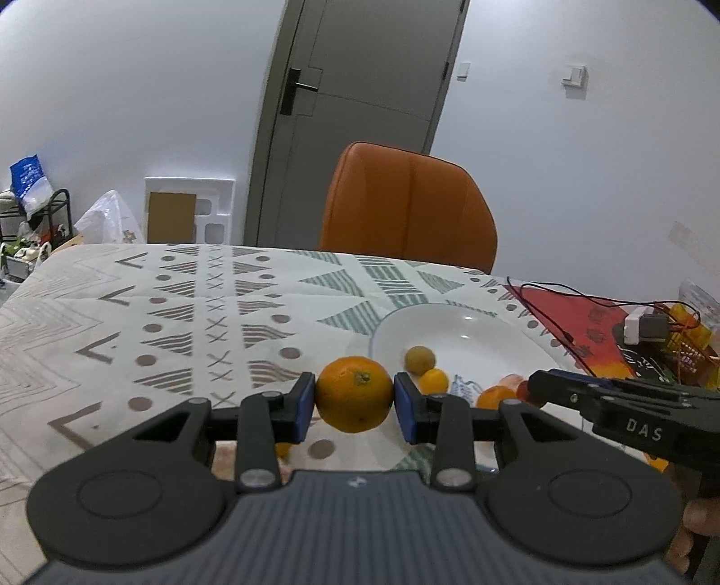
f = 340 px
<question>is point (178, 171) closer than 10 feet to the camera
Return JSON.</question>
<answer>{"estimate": true}</answer>
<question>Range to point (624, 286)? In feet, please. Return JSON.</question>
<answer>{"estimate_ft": 2.3}</answer>
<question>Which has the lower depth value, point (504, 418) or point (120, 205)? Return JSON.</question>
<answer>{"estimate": "point (504, 418)"}</answer>
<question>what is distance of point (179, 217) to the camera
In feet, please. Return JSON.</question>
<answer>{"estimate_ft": 4.6}</answer>
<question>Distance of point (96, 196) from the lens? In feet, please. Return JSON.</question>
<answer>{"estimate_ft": 4.1}</answer>
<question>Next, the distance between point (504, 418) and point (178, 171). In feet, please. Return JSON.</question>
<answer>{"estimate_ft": 5.5}</answer>
